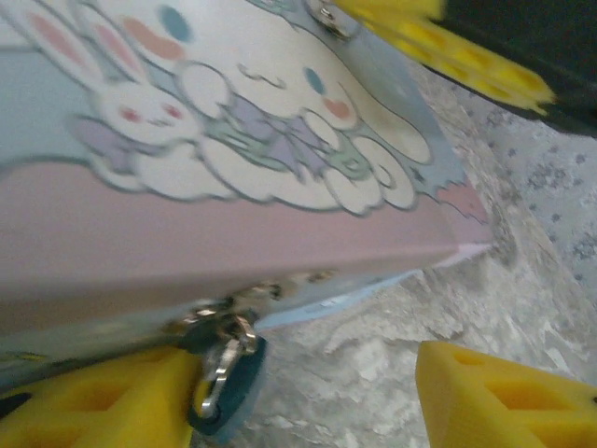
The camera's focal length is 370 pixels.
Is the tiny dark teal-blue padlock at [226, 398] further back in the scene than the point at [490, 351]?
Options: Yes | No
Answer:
No
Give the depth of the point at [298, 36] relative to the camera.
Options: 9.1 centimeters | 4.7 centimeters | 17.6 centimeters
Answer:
9.1 centimeters
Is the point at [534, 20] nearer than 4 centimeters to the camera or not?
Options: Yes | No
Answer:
No
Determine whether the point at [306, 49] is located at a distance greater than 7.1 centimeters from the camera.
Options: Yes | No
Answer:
Yes
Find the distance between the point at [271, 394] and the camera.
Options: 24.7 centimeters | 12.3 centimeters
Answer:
12.3 centimeters
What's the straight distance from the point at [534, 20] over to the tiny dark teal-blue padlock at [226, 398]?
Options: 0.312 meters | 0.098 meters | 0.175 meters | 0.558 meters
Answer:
0.098 meters
